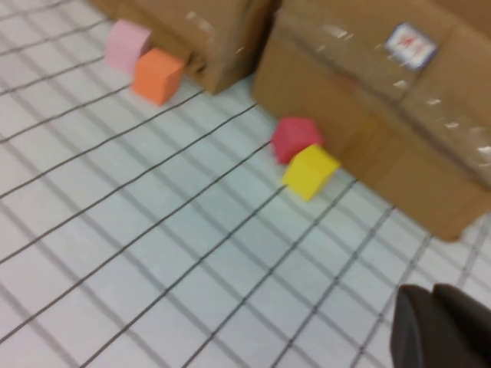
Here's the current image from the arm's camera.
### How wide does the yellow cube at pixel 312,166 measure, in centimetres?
Looks like 4.9 centimetres.

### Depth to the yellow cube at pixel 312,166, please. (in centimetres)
Close to 43.5 centimetres.

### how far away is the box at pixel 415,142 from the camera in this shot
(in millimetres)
That's 430 millimetres.

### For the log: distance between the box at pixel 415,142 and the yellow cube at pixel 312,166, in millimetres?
Straight line: 96 millimetres.

